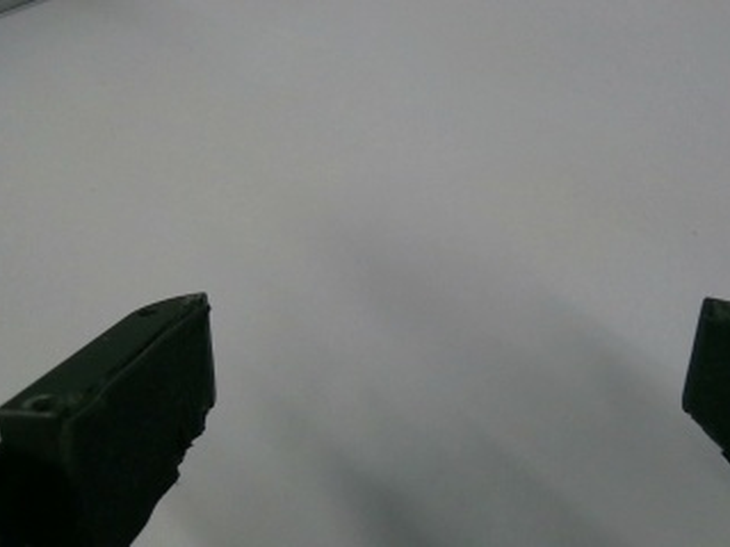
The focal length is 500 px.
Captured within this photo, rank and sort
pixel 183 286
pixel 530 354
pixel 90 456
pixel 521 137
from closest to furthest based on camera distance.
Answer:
pixel 90 456 < pixel 530 354 < pixel 183 286 < pixel 521 137

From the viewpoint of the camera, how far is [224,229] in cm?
18.6

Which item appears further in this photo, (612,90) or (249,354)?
(612,90)

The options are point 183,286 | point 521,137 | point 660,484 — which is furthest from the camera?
point 521,137

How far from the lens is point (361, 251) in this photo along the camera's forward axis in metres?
0.17

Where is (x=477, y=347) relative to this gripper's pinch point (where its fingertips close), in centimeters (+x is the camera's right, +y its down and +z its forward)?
(1.8, 1.6, 3.8)

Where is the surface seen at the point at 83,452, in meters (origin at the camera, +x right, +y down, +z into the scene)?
(-0.032, 0.021, 0.059)

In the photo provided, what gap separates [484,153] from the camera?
20.0cm

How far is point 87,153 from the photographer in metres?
0.22

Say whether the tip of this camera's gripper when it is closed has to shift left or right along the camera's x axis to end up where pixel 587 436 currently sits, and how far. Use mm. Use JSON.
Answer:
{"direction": "right", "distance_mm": 44}

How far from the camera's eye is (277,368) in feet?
0.50

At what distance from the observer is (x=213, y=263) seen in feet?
0.58

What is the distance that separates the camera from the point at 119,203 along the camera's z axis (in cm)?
19.7

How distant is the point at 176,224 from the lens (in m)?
0.19

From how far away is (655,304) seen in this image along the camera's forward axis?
0.504ft

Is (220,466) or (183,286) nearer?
(220,466)

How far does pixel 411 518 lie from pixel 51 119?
8.97 inches

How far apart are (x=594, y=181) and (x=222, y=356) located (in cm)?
15.0

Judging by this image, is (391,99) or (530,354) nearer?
(530,354)

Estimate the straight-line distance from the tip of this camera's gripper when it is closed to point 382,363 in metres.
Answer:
0.04

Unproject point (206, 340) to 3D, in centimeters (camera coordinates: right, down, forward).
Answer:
(-2.7, 1.2, 8.8)

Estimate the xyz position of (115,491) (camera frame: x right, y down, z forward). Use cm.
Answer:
(-3.2, 2.8, 6.5)

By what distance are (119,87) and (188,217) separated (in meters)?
0.10

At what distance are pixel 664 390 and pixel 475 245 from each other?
0.07 meters

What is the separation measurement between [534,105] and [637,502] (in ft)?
0.54

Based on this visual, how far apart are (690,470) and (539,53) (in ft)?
0.66

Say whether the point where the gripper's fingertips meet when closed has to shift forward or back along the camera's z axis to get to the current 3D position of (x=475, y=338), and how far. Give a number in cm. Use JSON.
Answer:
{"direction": "forward", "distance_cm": 4.0}
